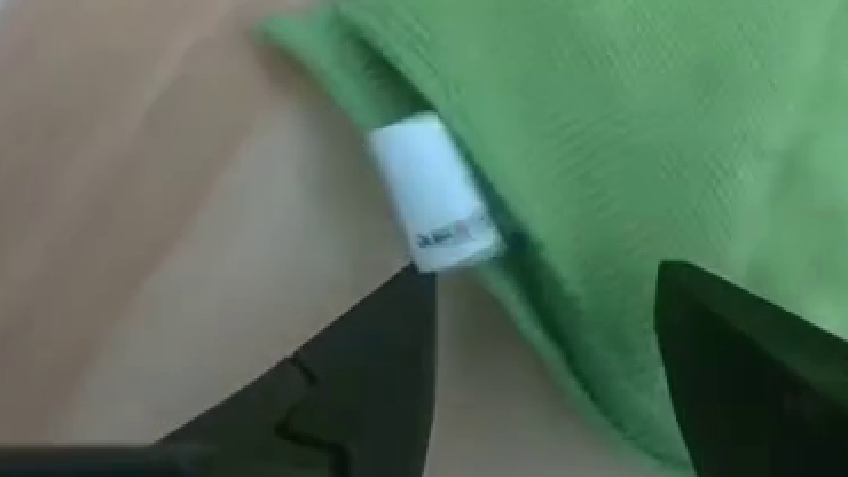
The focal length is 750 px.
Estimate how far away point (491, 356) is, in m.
0.120
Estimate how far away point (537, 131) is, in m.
0.122
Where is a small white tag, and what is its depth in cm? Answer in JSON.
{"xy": [434, 212], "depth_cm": 11.2}
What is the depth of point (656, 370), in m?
0.121
